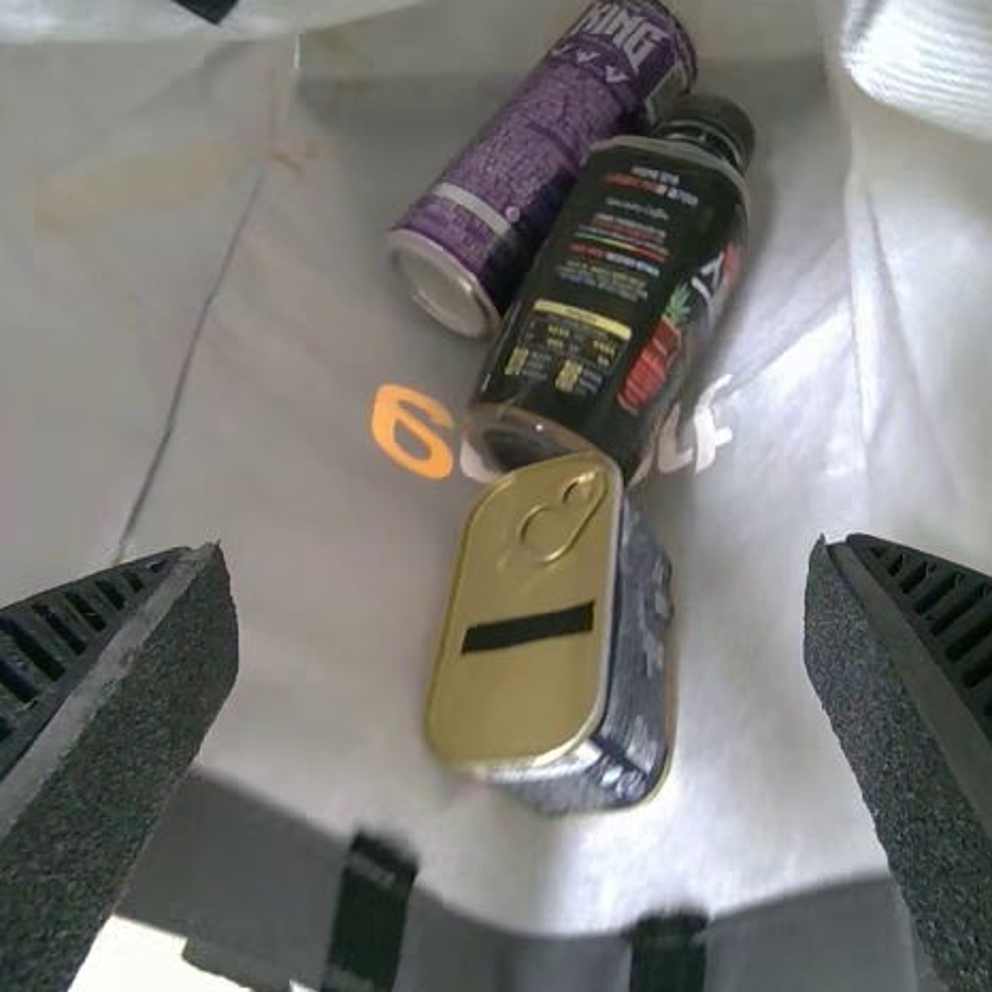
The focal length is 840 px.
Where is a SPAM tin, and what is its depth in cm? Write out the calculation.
Location: (520, 637)
Opposite edges: (549, 460), (549, 814)
Apparent size = 814 - 460 = 354 px
Physical size ≈ 11.1 cm
Depth = focal length * physical size / apparent size = 840 * 11.1 / 354 = 26.3 cm
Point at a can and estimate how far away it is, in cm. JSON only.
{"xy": [537, 184], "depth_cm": 32.0}
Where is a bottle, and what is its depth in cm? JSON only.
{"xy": [601, 296], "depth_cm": 28.2}
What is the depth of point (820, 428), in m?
0.321
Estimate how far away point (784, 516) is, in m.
0.309
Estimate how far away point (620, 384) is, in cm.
27.2
